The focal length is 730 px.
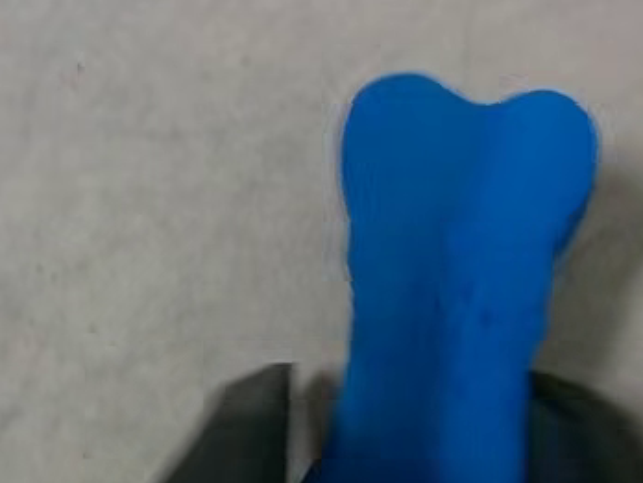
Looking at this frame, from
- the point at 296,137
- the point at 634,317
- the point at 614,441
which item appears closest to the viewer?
the point at 614,441

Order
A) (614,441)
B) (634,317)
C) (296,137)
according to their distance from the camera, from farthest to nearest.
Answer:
(296,137), (634,317), (614,441)

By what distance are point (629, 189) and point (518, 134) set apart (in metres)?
0.027

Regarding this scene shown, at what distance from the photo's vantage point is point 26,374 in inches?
4.85

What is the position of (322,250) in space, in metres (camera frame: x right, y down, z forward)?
(0.000, 0.002, 0.122)

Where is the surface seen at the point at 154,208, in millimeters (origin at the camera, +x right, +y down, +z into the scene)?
(-30, -6, 130)

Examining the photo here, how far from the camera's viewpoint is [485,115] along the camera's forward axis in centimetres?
9.8

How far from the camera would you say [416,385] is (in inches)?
3.47

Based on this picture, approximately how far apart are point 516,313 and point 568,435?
18mm

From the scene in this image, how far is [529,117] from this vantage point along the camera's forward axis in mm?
97

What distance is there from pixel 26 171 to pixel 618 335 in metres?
0.107

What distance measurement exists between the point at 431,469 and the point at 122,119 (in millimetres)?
88

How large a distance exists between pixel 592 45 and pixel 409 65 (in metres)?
0.030

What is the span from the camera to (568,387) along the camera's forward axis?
8.8cm

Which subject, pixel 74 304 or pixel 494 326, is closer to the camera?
pixel 494 326

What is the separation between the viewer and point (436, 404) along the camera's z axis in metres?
0.087

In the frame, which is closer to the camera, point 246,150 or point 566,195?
point 566,195

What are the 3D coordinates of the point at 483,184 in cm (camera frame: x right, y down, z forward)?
(2.0, -0.7, 9.3)

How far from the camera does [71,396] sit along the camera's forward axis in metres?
0.121

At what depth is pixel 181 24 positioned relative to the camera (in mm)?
142

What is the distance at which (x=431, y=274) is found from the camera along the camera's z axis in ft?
0.304
